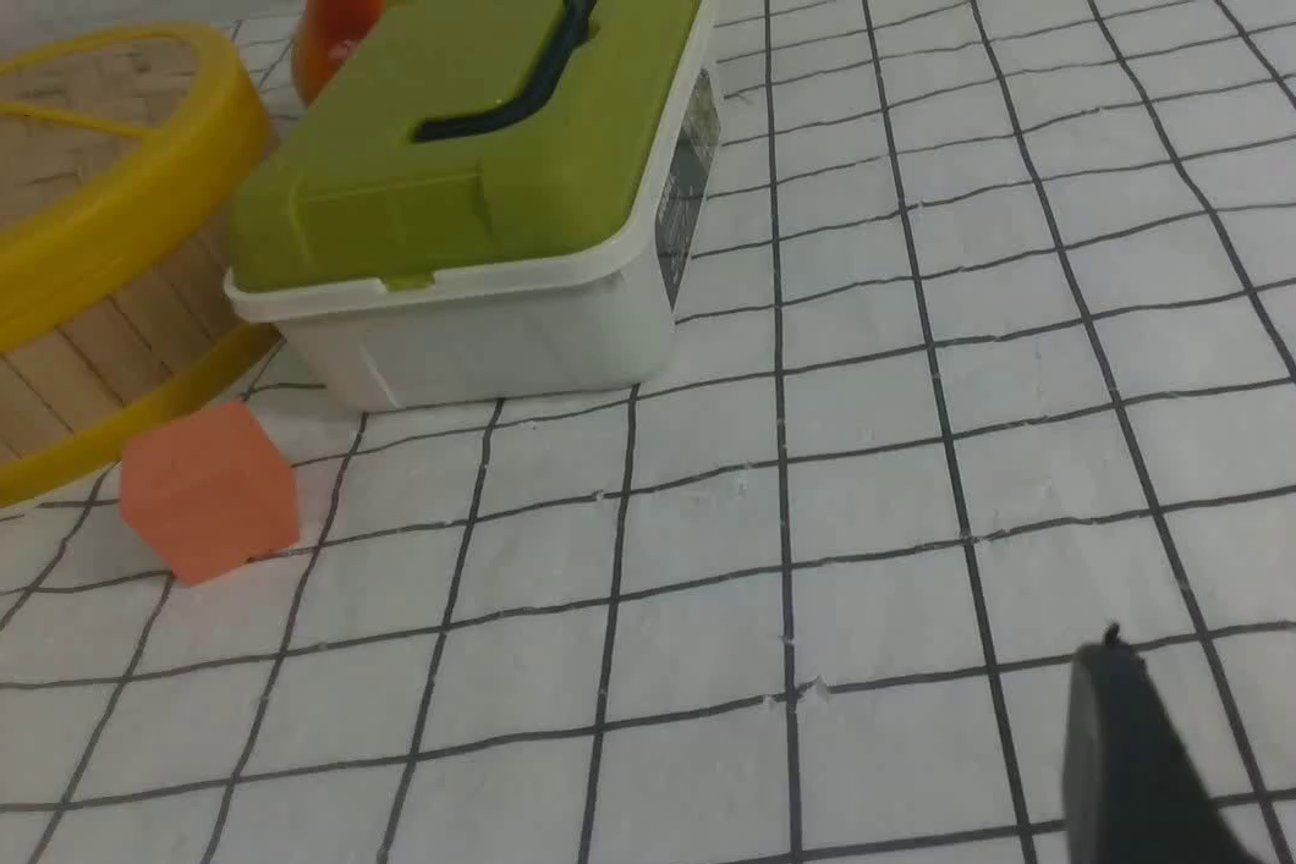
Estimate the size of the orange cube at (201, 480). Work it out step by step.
True size ~ 5.0 cm
Edges: (176, 419), (238, 567)
Apparent size = sqrt((238 - 176)**2 + (567 - 419)**2) = 160 px
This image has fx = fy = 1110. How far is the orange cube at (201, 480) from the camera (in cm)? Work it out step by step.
Distance = focal length * true size / apparent size = 1110 * 5.0 / 160 = 34.7 cm
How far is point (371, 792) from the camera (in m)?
0.289
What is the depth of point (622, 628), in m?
0.311
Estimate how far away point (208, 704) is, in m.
0.325
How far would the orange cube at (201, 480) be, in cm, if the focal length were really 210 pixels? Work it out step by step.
Distance = focal length * true size / apparent size = 210 * 5.0 / 160 = 6.6 cm
